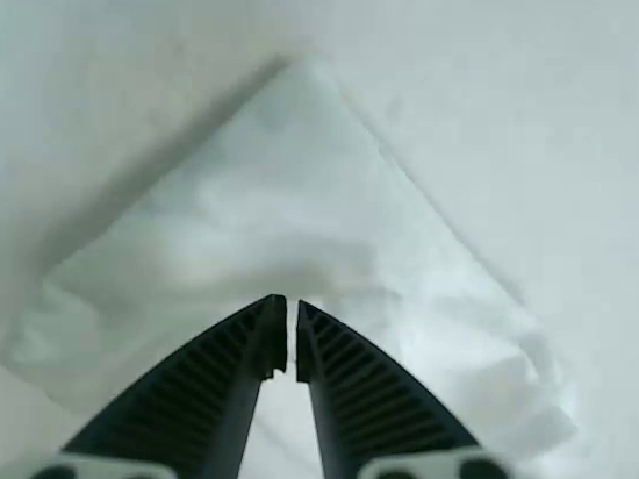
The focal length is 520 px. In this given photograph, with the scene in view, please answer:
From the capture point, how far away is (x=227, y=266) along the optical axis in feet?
0.65

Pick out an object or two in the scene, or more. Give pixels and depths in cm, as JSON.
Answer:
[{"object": "white shirt", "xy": [279, 211], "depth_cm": 19.9}]

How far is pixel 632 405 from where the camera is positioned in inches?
8.39

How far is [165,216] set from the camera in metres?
0.20

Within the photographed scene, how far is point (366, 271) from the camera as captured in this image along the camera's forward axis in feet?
0.66

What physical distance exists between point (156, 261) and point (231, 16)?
0.09 m

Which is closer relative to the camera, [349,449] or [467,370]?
[349,449]

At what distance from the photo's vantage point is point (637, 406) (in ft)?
0.70

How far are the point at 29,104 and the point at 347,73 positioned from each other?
11.7cm

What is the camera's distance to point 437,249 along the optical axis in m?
0.20

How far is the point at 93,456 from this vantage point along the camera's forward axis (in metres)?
0.08

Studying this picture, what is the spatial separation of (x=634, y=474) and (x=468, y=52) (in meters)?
0.18

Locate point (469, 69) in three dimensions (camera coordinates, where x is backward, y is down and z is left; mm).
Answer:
(-198, -64, -56)

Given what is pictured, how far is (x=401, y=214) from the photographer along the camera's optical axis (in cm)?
20.1

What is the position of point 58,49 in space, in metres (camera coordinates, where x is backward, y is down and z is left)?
(-0.189, -0.068, 0.094)

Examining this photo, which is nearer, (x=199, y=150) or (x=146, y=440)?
(x=146, y=440)

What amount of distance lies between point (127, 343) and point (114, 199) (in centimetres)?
5.5

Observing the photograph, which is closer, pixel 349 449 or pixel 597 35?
pixel 349 449
